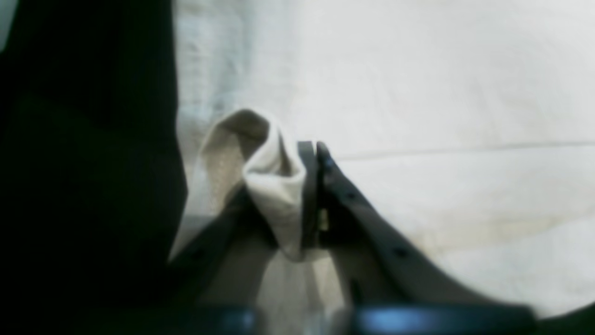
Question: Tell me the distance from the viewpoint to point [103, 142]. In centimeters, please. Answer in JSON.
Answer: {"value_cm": 13.9}

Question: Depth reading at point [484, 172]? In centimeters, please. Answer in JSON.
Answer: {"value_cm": 13.5}

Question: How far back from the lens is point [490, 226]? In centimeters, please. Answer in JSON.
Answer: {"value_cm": 13.3}

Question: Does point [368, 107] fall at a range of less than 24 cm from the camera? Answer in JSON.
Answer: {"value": true}

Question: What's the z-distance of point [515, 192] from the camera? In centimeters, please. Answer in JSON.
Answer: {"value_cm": 13.3}

